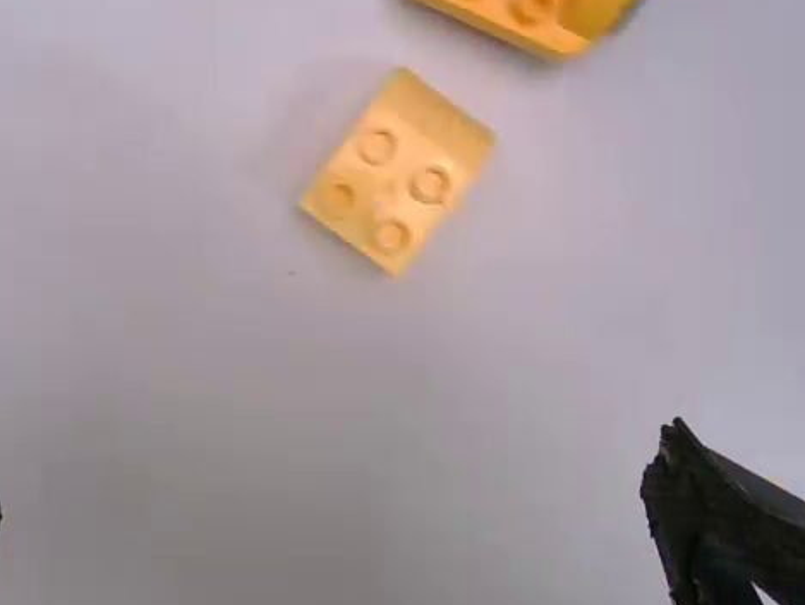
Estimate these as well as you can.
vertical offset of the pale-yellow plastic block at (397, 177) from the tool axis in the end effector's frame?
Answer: Up 1.2 centimetres
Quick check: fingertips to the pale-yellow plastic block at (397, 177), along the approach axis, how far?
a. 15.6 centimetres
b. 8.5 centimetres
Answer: b
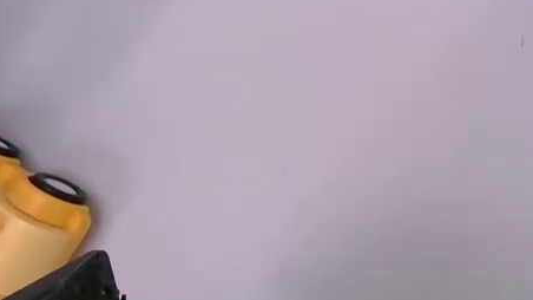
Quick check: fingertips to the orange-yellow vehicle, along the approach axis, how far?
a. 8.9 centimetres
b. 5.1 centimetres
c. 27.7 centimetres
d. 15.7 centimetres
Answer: a
